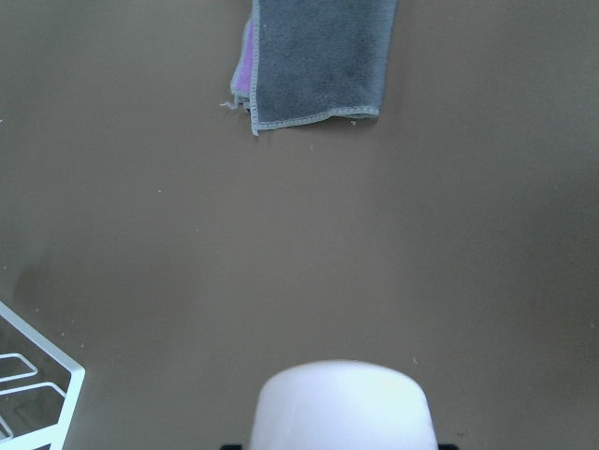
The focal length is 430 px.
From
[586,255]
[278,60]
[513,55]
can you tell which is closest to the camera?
[586,255]

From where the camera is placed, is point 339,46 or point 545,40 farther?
point 339,46

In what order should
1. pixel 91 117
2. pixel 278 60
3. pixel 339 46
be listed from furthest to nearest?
pixel 91 117 > pixel 278 60 > pixel 339 46

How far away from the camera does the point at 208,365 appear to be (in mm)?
358

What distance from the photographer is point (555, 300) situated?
0.826 ft

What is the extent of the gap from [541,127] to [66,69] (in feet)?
1.53

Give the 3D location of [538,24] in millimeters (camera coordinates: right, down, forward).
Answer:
(146, -122, 265)

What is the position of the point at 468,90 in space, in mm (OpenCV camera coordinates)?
(109, -86, 281)

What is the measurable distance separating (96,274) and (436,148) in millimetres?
338

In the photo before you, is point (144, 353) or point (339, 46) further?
point (144, 353)

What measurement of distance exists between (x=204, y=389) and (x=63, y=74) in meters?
0.37

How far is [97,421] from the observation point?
1.349 ft

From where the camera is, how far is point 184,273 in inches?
14.84

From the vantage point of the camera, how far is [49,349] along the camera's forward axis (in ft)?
1.42

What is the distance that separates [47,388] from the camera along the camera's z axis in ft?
1.47

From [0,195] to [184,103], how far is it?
289 mm

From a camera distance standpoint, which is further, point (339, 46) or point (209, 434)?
point (209, 434)

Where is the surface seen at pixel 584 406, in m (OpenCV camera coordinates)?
(0.160, 0.103, 0.242)

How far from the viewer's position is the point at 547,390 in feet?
0.82

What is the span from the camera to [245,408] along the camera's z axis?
34.0 centimetres

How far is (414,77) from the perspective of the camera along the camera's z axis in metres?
0.30

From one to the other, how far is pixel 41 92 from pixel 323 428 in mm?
518

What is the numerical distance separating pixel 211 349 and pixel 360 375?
0.25m
